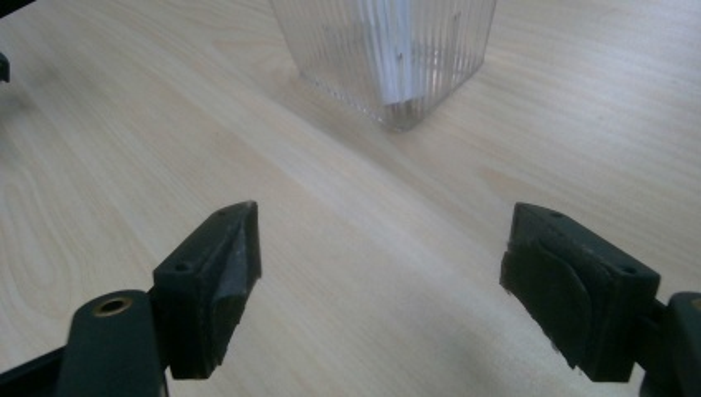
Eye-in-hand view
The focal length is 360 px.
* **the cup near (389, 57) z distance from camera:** 0.164 metres
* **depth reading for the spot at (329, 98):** 0.232 metres
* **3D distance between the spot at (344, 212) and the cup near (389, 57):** 0.077 metres
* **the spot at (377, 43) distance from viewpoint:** 0.161 metres
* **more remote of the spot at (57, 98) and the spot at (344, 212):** the spot at (57, 98)
